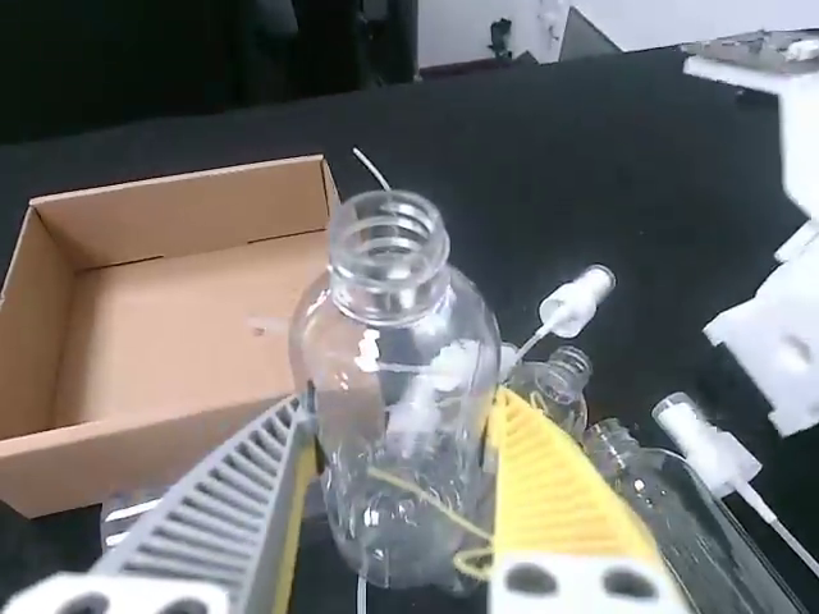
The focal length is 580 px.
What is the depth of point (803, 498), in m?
0.257
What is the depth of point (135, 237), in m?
0.438
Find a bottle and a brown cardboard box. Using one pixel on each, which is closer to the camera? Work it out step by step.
Bottle: pixel (397, 339), depth ≈ 10.3 cm
Brown cardboard box: pixel (135, 361), depth ≈ 38.5 cm
Depths: 10.3 < 38.5
Closer to the camera: bottle
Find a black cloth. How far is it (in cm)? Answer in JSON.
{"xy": [623, 163], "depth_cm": 46.3}
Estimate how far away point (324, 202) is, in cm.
44.4
